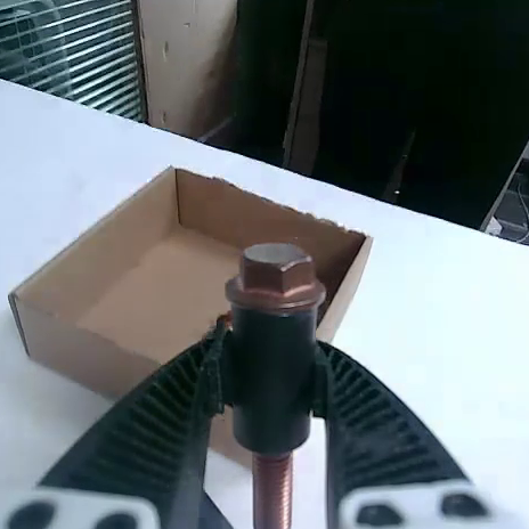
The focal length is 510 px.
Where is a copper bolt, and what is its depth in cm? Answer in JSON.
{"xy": [273, 470], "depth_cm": 13.5}
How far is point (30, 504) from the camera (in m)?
0.075
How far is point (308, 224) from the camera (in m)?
0.348
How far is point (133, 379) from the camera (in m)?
0.266
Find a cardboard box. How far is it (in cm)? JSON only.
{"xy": [133, 291], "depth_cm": 34.1}
